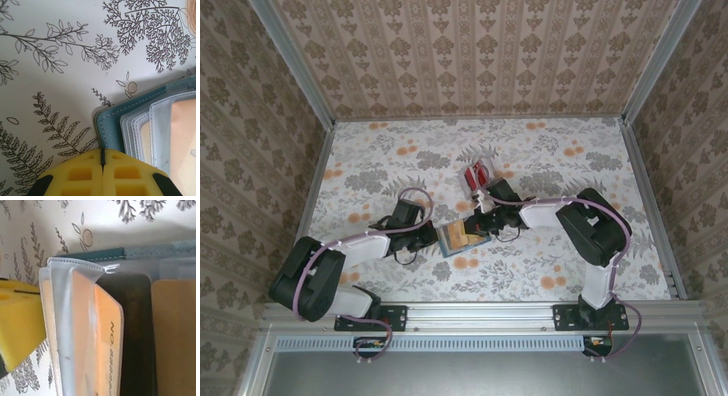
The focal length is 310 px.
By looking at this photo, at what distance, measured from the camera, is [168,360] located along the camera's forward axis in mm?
85

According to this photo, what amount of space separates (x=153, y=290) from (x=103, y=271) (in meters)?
0.023

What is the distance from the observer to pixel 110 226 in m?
0.121

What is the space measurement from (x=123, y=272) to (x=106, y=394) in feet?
0.125

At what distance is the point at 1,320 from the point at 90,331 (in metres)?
0.052

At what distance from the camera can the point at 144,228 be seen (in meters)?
0.106

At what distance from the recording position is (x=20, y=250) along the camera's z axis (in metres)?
0.200

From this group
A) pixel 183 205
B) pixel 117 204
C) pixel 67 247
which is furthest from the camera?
pixel 67 247

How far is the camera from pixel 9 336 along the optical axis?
0.142 meters

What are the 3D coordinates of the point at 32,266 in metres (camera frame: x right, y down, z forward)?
(-0.039, -0.019, 0.188)

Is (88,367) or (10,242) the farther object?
(10,242)

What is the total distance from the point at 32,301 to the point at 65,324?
0.110 feet

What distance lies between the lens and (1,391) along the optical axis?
30.8 cm

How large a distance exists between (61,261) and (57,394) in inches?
4.00

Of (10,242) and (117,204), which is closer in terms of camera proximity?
(117,204)

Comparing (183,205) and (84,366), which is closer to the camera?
(183,205)

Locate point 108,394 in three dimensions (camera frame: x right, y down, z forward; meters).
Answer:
(0.003, 0.026, 0.080)

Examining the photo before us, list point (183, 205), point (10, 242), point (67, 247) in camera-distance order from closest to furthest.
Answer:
1. point (183, 205)
2. point (67, 247)
3. point (10, 242)

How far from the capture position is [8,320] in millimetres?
141

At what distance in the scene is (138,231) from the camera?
0.355 ft

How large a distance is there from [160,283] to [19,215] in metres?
0.134

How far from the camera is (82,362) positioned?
117mm

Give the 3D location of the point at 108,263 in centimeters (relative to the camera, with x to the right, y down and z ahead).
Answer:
(0.4, -1.2, 10.6)
